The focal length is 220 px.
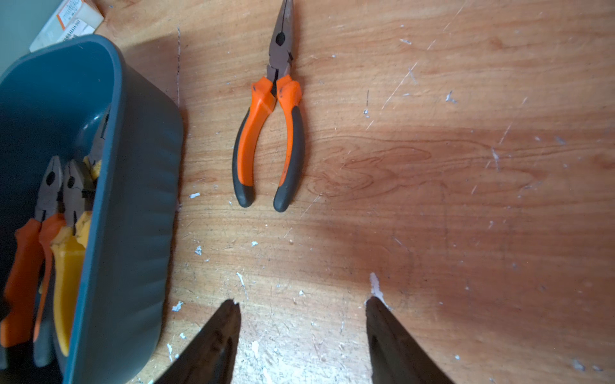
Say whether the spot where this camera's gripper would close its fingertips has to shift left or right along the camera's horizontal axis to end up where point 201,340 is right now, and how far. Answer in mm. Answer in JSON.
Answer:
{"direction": "left", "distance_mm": 33}

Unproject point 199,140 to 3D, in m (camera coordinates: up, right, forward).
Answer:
(0.040, -0.091, 0.193)

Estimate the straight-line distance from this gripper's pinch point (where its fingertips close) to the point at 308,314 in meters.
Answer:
0.06

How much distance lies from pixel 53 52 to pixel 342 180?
0.25 meters

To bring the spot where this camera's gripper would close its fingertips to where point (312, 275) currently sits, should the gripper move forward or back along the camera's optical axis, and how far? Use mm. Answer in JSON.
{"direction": "forward", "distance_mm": 52}

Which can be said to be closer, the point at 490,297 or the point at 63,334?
the point at 490,297

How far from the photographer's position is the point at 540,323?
0.364 ft

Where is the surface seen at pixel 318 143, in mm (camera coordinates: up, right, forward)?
(31, 12, 160)

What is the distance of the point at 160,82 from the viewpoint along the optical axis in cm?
21.8

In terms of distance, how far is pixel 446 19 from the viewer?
148 millimetres

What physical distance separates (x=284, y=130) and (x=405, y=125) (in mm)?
88

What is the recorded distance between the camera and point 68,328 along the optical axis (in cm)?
15.1

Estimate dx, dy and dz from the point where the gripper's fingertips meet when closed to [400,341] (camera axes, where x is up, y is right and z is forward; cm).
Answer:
(0.5, 3.1, -2.6)

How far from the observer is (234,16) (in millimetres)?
203

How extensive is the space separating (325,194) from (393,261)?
0.06 metres

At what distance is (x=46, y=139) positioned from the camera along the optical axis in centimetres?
21.8

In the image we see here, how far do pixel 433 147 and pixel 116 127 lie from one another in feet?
0.66

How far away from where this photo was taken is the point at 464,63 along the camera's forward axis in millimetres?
140

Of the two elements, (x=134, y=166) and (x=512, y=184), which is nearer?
(x=512, y=184)

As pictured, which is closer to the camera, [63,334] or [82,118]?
[63,334]

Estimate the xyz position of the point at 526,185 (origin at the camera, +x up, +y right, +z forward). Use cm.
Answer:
(0.1, 12.7, 12.1)

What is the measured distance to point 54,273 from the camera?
0.17m

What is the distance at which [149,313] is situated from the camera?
162 mm

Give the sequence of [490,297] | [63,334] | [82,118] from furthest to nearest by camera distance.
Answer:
[82,118] → [63,334] → [490,297]

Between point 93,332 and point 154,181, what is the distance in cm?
9.3

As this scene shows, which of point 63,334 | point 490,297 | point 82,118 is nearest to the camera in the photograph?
point 490,297

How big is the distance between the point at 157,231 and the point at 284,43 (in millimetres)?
167
